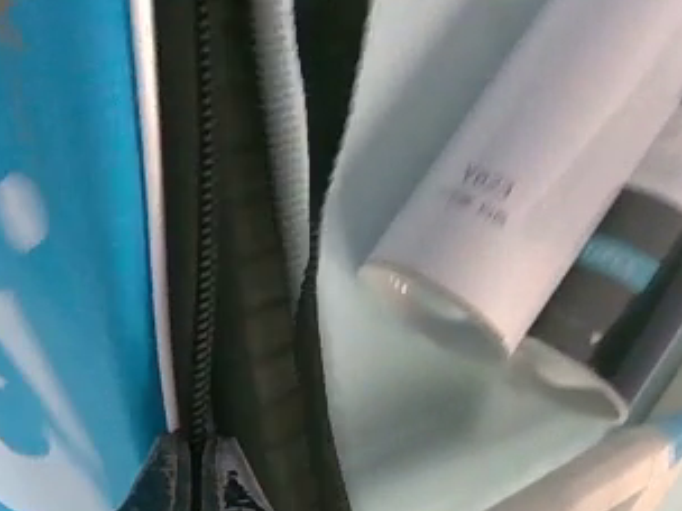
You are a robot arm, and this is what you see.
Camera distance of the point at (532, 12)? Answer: 0.394 m
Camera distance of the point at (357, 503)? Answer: 0.367 m
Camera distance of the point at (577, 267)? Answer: 0.357 m
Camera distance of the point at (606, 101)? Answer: 0.343 m
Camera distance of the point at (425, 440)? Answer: 0.383 m
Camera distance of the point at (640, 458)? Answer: 0.388 m
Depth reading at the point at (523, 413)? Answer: 0.412 m
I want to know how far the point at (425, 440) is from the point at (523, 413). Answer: 0.056 m
